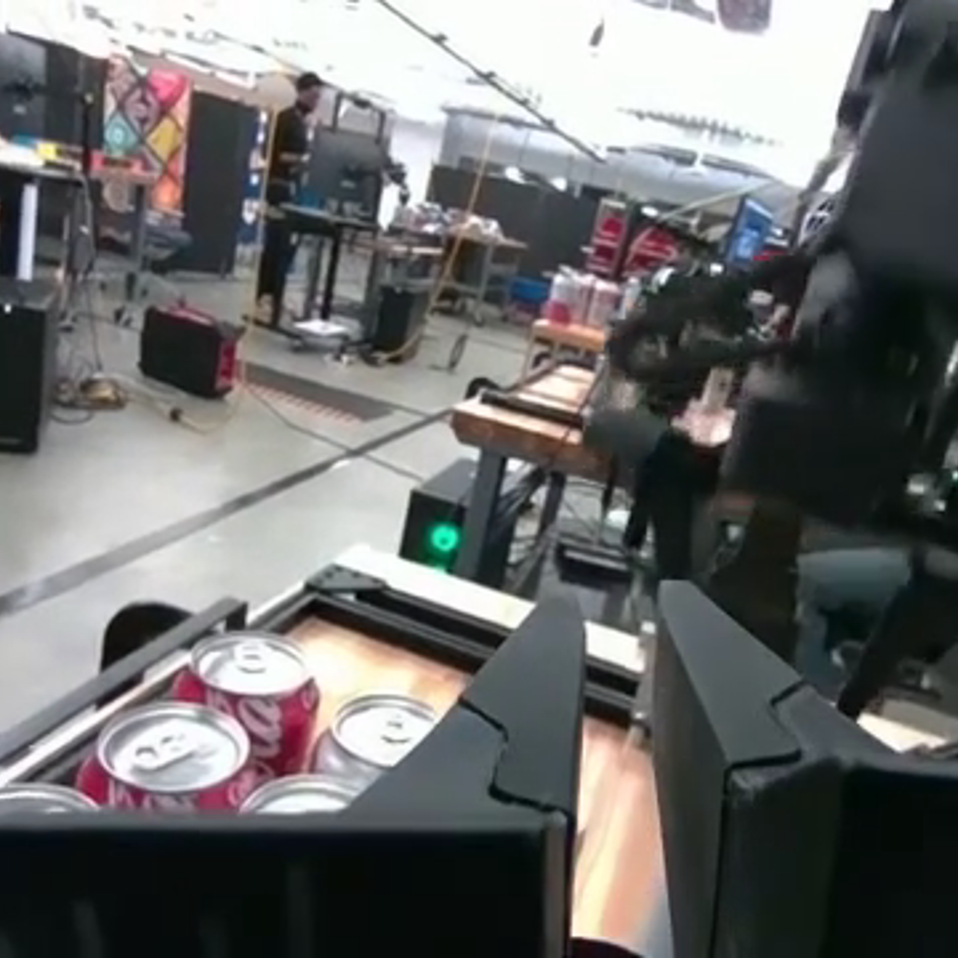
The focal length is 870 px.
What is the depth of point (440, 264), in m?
5.75
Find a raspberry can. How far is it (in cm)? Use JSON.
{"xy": [381, 722], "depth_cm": 36.8}
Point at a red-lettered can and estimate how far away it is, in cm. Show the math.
Pixel: (168, 762)
Endpoints: (91, 757), (248, 757)
Size in the image = 248 − 91 = 157 px
Physical size ≈ 5.5 cm
Depth = focal length × physical size / size in the image = 870 × 5.5 / 157 = 30.5 cm
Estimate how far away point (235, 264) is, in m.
5.68
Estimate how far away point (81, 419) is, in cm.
391.3
